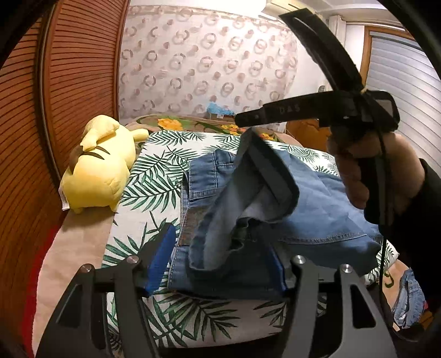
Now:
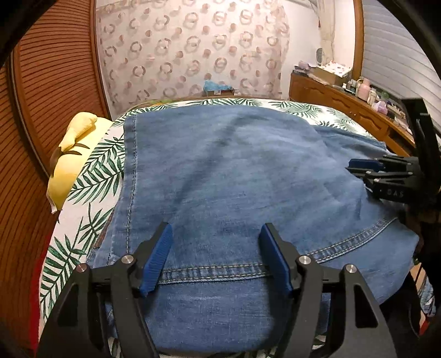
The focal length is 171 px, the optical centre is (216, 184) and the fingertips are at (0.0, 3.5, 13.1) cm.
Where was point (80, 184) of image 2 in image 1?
[133, 192]
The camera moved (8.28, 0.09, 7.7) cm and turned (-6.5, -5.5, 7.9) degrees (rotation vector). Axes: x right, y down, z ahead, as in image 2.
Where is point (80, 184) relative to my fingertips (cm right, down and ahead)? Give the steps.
In image 1: (133, 192)
Lens distortion: too large to triangulate
Depth ≈ 18.0 cm
Right of the camera ≈ -18.7 cm
Down from the camera ≈ -0.1 cm
Offset = (right, down, depth) − fingertips = (-18.7, -0.1, 18.0) − (0.0, 3.5, 13.1) = (-18.7, -3.6, 4.9) cm
Would closing now pinch that exact spot? no
